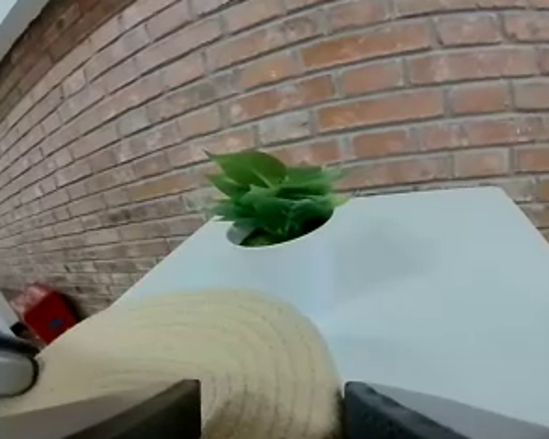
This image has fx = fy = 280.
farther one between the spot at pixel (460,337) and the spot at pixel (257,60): the spot at pixel (257,60)
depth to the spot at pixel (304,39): 486 millimeters
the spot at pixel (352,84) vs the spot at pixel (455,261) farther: the spot at pixel (352,84)
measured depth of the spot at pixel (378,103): 492 millimeters
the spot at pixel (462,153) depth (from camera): 474 millimeters
